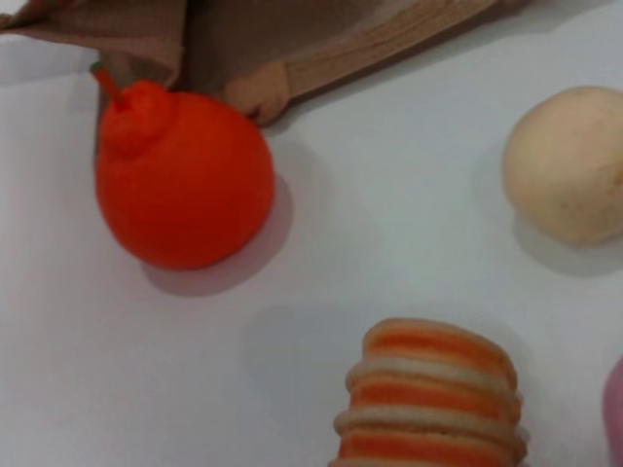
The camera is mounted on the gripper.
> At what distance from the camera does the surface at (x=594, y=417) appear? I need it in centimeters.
~22.2 cm.
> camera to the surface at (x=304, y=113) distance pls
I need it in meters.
~0.319 m.
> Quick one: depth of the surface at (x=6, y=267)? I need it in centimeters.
~32.4 cm.
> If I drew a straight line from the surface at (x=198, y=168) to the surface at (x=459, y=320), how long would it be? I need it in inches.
~5.0 in.
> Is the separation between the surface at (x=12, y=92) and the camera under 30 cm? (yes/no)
No.
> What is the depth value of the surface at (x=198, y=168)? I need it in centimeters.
~24.7 cm.
